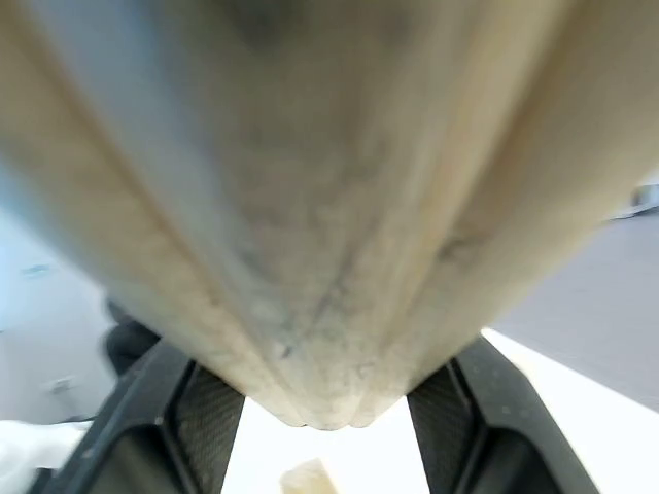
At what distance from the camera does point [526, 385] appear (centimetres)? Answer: 6.1
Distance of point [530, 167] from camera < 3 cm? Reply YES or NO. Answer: NO
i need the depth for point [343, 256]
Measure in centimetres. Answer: 5.2
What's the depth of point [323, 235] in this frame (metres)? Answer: 0.049
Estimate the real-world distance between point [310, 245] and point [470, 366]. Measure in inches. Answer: 1.6
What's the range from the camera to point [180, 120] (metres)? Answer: 0.039
